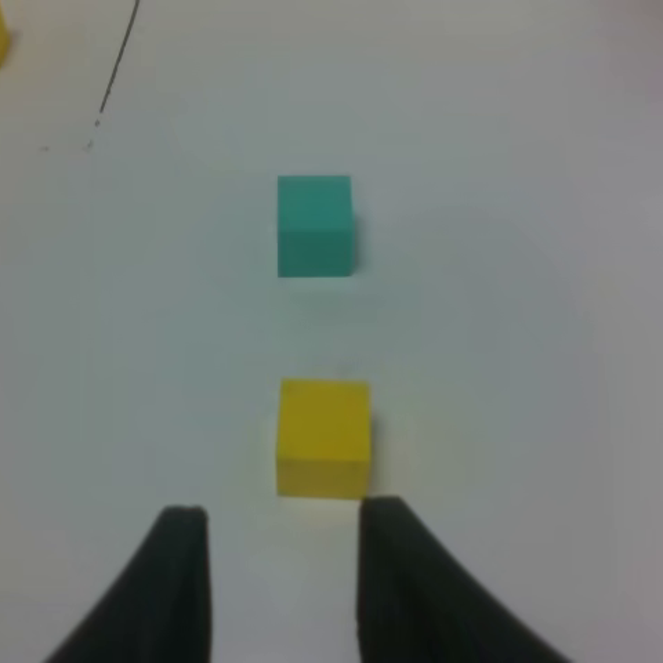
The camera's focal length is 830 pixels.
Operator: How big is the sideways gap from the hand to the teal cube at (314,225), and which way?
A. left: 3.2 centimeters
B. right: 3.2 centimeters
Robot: B
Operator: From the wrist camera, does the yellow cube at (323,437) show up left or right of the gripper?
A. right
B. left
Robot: A
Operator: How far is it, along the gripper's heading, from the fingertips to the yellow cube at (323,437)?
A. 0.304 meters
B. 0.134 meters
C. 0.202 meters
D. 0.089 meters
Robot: C
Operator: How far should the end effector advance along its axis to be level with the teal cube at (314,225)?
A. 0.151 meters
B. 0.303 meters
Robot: B
